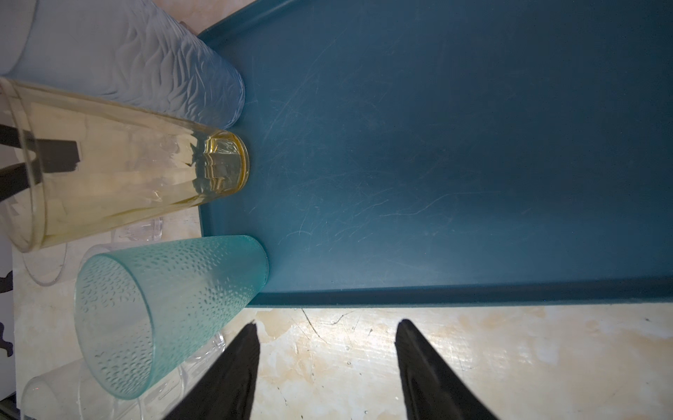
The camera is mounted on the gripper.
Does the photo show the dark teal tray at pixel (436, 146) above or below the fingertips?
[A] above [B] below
[A]
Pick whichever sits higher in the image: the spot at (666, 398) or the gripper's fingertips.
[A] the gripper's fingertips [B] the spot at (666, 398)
[A]
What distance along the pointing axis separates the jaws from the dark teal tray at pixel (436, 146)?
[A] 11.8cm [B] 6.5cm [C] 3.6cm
[A]
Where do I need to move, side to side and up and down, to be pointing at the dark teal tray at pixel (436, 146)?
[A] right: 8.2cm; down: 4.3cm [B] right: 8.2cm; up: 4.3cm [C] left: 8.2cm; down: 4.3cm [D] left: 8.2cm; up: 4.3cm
[B]
